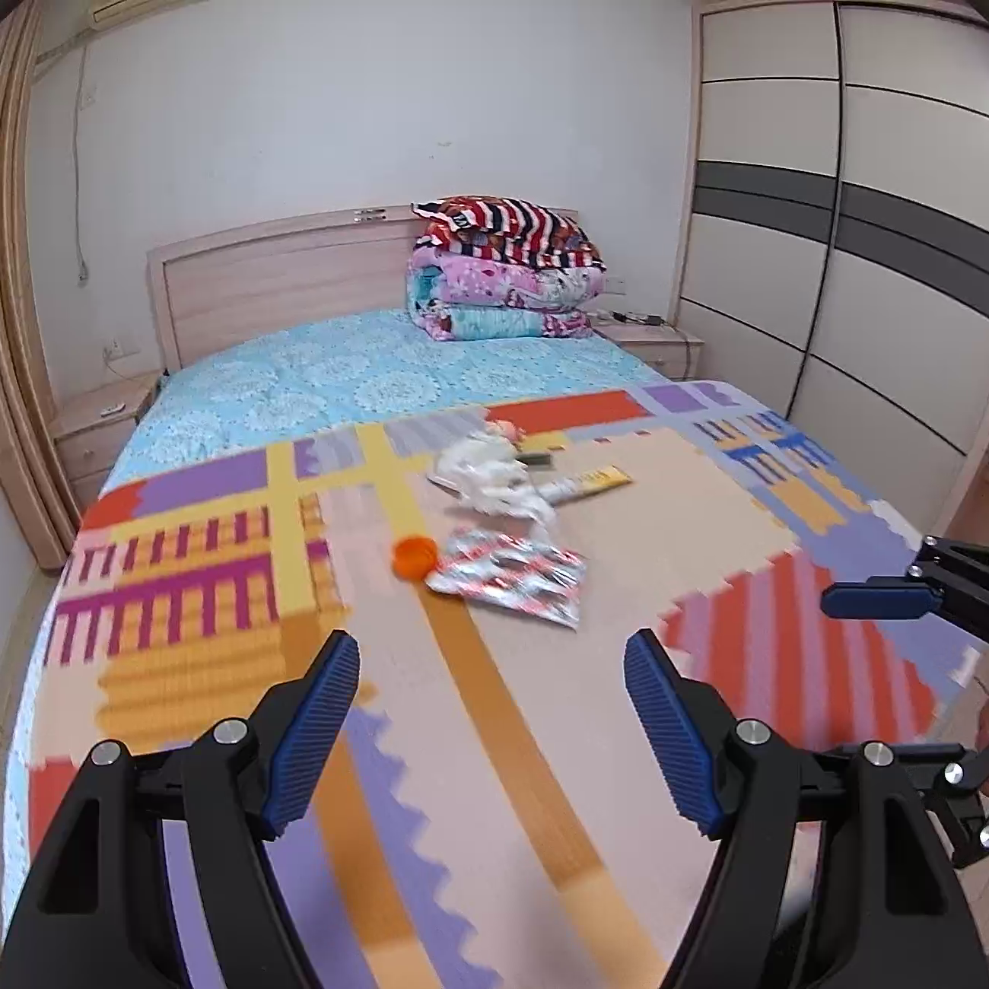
To bring the yellow-ended tube into the middle of the view after focusing on the orange cap near [414, 554], should I tell the operator to pan left or right?
Right.
Which way do you tap the orange cap near [414, 554], right or left in this view, to close the gap between it and the yellow-ended tube?
Right.
